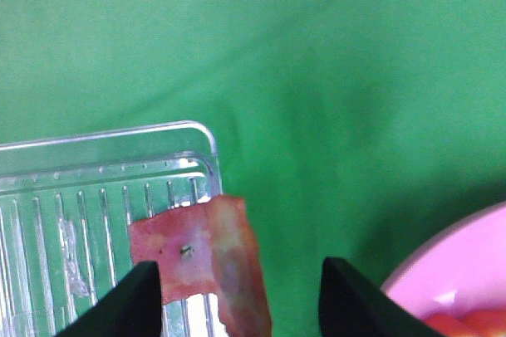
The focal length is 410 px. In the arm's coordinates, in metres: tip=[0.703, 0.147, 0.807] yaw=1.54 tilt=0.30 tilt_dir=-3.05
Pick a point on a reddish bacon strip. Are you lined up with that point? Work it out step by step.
Reddish bacon strip: at (202, 244)
Going straight down, the gripper lands at: (238, 288)
Gap right in the image ≈ -0.018 m
Gap up in the image ≈ -0.004 m
Image right, in the arm's axes = (cos(yaw), sin(yaw)) = (cos(1.54), sin(1.54)) = (0.031, 1.000)
Image up, in the arm's axes = (-sin(yaw), cos(yaw)) = (-1.000, 0.031)
Move = gap right * image right + gap up * image up = -0.018 * (0.031, 1.000) + (-0.004) * (-1.000, 0.031) = (0.003, -0.018) m
Goal = tip + move = (0.703, 0.147) + (0.003, -0.018) = (0.706, 0.129) m
Length of the move = sqrt(0.003^2 + (-0.018)^2) = 0.018 m
Lined up (within 0.02 m)? 0.018 < 0.02, so yes
